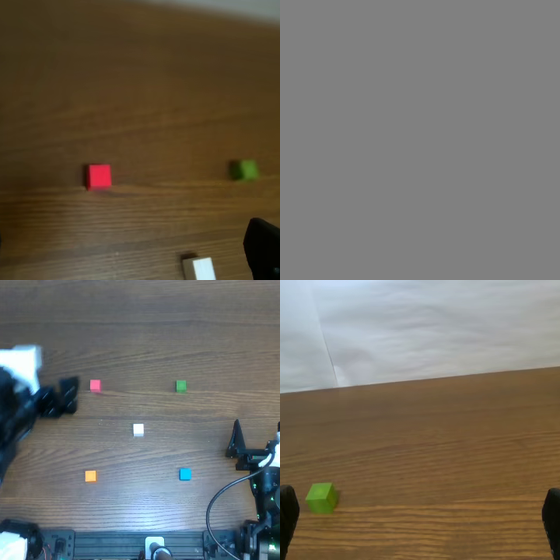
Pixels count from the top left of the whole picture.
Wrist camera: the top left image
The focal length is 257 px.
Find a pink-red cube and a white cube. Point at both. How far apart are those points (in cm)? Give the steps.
Pink-red cube: pixel (98, 176), depth ~ 32.0 cm
White cube: pixel (199, 267), depth ~ 31.2 cm
Gap in the image plane ~ 16.6 cm
Depth gap = 32.0 - 31.2 = 0.8 cm
Straight-line distance = sqrt(gap in the image plane**2 + depth gap**2) = sqrt(16.6**2 + 0.8**2) = 16.6 cm
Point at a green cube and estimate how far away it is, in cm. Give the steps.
Position in the image: (244, 169)
Opposite edges: (243, 160), (243, 180)
Size in pixels = 180 - 160 = 20 px
Actual size ~ 3.1 cm
Distance = focal length * actual size / size in pixels = 257 * 3.1 / 20 = 39.8 cm
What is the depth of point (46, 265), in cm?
28.4
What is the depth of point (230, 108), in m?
0.46
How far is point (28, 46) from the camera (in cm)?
39.8
